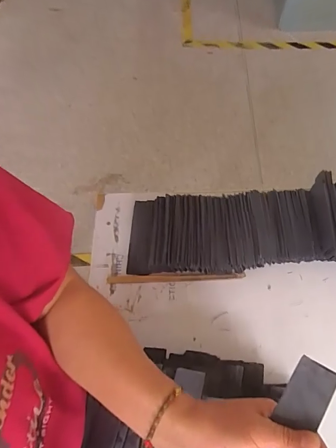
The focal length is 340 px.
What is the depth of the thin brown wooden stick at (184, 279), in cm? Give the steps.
Endpoints: (107, 280), (244, 277)
True size ≈ 27.1 cm
Size in pixels = sqrt((244 - 107)^2 + (280 - 277)^2) = 137 px
Depth = focal length * true size / size in pixels = 340 * 27.1 / 137 = 67.3 cm
